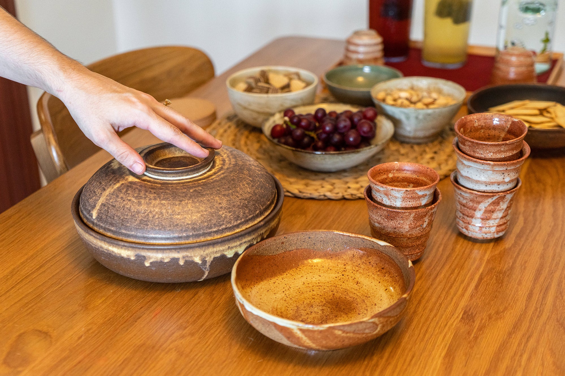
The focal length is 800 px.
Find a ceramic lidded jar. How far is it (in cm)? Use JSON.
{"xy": [177, 214], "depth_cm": 85.2}
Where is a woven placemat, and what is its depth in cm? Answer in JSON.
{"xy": [330, 180], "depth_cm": 110.5}
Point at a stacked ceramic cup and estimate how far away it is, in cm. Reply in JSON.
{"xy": [487, 172], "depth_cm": 92.2}
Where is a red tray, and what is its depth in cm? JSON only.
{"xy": [464, 73], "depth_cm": 151.3}
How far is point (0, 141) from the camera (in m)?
1.755
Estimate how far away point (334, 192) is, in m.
1.071
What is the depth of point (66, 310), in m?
0.861
